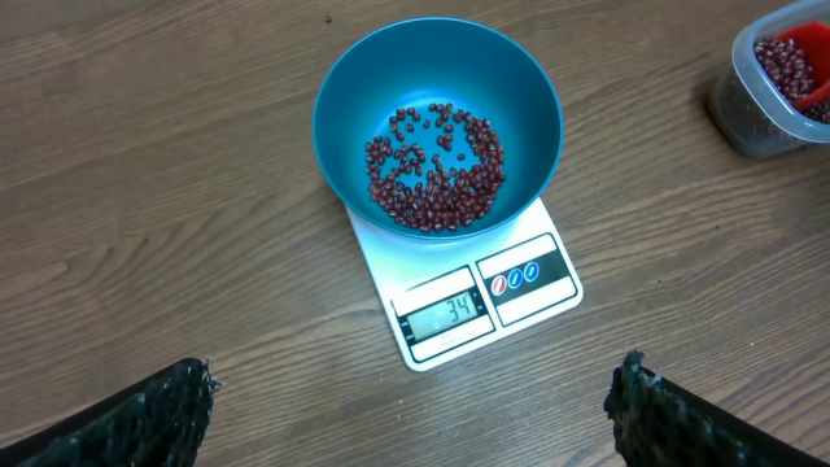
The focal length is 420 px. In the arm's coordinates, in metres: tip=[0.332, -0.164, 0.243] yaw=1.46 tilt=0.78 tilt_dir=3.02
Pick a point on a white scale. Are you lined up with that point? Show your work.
White scale: at (468, 289)
Spot straight below the gripper: (410, 377)
Gap right in the image ≈ 0.045 m
Gap up in the image ≈ 0.066 m
Image right, in the arm's axes = (cos(yaw), sin(yaw)) = (cos(1.46), sin(1.46)) = (0.111, 0.994)
Image up, in the arm's axes = (-sin(yaw), cos(yaw)) = (-0.994, 0.111)
Move = gap right × image right + gap up × image up = 0.045 × (0.111, 0.994) + 0.066 × (-0.994, 0.111) = (-0.061, 0.052) m
Goal = tip + move = (0.332, -0.164) + (-0.061, 0.052) = (0.271, -0.112) m
Distance to move = √((-0.061)² + 0.052²) = 0.080 m
Lined up (within 0.02 m)? 0.080 ≥ 0.02, so no
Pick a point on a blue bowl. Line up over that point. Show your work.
Blue bowl: at (442, 60)
Spot straight below the gripper: (410, 377)
Gap right in the image ≈ 0.021 m
Gap up in the image ≈ 0.236 m
Image right, in the arm's axes = (cos(yaw), sin(yaw)) = (cos(1.46), sin(1.46)) = (0.111, 0.994)
Image up, in the arm's axes = (-sin(yaw), cos(yaw)) = (-0.994, 0.111)
Move = gap right × image right + gap up × image up = 0.021 × (0.111, 0.994) + 0.236 × (-0.994, 0.111) = (-0.232, 0.047) m
Goal = tip + move = (0.332, -0.164) + (-0.232, 0.047) = (0.100, -0.117) m
Distance to move = √((-0.232)² + 0.047²) = 0.237 m
Lined up before the move (within 0.02 m)? 0.237 ≥ 0.02, so no
